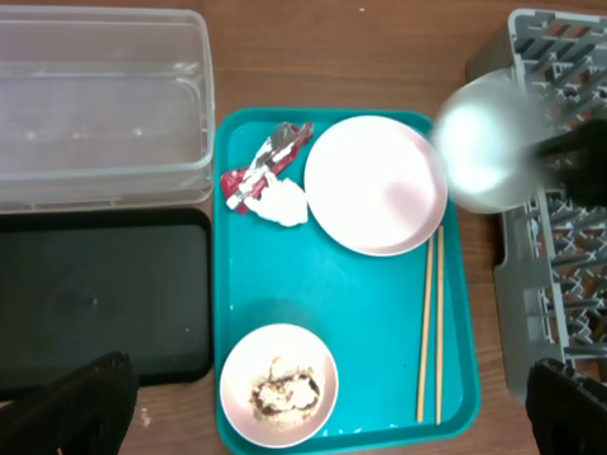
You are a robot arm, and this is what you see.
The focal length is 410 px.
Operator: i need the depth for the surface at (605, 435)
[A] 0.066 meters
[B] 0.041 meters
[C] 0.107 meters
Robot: A
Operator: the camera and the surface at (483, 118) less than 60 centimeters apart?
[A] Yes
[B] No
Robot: A
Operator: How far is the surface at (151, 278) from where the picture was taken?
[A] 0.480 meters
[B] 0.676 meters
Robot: A
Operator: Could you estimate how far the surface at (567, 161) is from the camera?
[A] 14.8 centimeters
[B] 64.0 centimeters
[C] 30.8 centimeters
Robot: C
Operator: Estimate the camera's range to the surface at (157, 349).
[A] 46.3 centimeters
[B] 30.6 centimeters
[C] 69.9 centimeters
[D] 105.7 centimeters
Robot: A
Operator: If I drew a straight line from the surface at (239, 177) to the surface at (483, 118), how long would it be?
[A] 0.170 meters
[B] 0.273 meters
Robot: B
